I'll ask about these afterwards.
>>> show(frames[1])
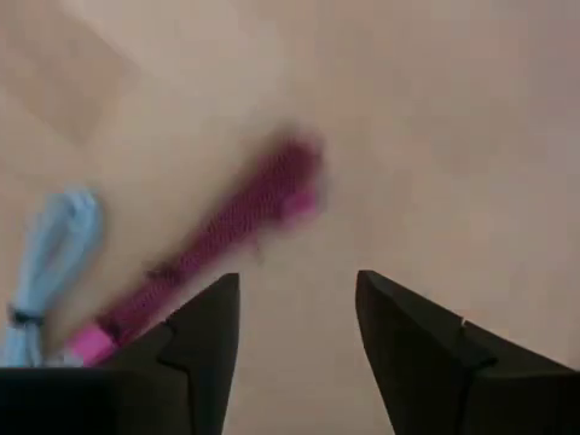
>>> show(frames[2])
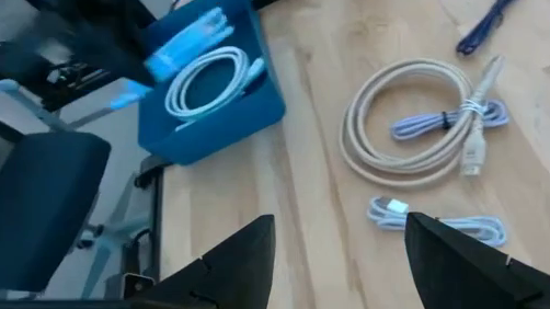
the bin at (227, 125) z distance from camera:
441 millimeters.
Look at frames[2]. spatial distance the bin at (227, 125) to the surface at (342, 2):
257 millimeters.
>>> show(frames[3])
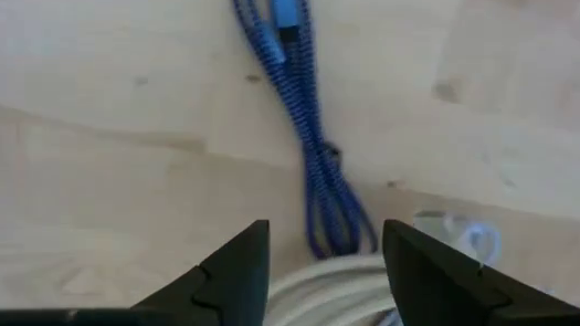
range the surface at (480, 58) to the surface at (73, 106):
185 millimeters.
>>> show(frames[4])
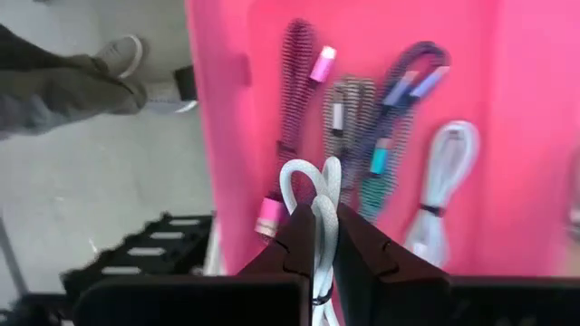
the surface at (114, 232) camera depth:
1163 millimeters.
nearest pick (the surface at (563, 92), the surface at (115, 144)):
The surface at (563, 92).
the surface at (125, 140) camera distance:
1066 millimeters.
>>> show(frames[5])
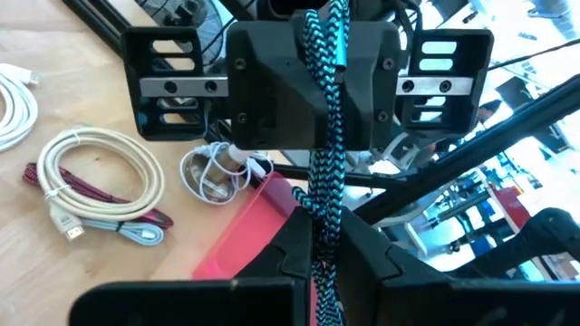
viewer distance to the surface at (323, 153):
95 millimeters.
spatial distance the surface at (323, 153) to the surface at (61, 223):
327 millimeters.
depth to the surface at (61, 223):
298 millimeters.
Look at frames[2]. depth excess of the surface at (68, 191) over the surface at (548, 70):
770 millimeters.
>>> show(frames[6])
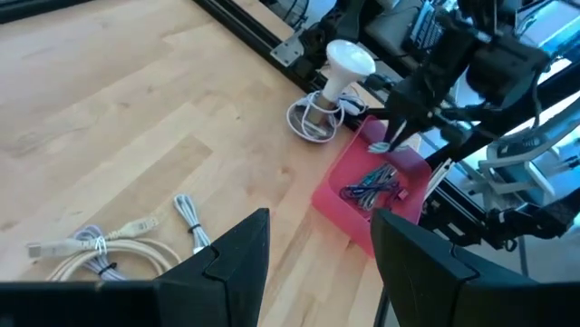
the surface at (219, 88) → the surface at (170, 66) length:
96 millimeters.
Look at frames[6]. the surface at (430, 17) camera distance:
1050 millimeters.
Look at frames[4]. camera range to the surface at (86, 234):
1193 millimeters.
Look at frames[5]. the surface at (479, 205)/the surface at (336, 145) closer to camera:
The surface at (336, 145).
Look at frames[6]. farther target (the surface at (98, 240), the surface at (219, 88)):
The surface at (219, 88).
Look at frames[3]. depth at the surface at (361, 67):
162 millimeters.
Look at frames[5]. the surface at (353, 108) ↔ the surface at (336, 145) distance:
13 millimeters.
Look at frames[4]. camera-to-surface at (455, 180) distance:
201 millimeters.
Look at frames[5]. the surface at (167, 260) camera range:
380 millimeters.
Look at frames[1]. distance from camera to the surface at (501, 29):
187 millimeters.
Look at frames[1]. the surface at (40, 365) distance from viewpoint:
188 millimeters.
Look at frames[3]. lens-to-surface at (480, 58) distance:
165 millimeters.
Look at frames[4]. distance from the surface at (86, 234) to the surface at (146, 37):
824 millimeters.
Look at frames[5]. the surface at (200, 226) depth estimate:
447 millimeters.
